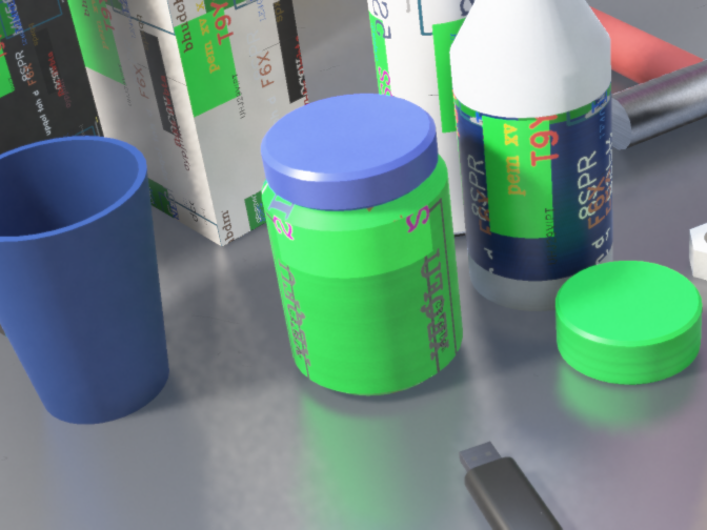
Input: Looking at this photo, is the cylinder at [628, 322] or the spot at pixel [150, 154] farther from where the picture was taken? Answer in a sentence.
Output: Of the cylinder at [628, 322] and the spot at pixel [150, 154], the one sitting further away is the spot at pixel [150, 154].
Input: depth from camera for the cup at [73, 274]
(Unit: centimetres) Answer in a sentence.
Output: The distance between the camera and the cup at [73, 274] comes out to 42.5 cm.
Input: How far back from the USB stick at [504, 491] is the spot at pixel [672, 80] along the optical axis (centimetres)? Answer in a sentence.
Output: The depth gap between the USB stick at [504, 491] and the farther spot at pixel [672, 80] is 18.9 cm.
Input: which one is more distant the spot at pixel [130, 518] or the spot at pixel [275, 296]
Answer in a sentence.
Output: Of the spot at pixel [130, 518] and the spot at pixel [275, 296], the one farther from the camera is the spot at pixel [275, 296].
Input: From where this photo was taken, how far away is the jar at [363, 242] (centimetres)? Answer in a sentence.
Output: The distance from the camera to the jar at [363, 242] is 41.9 cm.
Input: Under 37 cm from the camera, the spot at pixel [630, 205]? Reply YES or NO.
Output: NO
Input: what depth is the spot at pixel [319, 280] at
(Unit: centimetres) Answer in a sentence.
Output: Measured from the camera, the spot at pixel [319, 280] is 43.2 cm away.
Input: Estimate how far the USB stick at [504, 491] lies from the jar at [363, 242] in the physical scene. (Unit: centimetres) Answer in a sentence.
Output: The USB stick at [504, 491] lies at a distance from the jar at [363, 242] of about 9.6 cm.
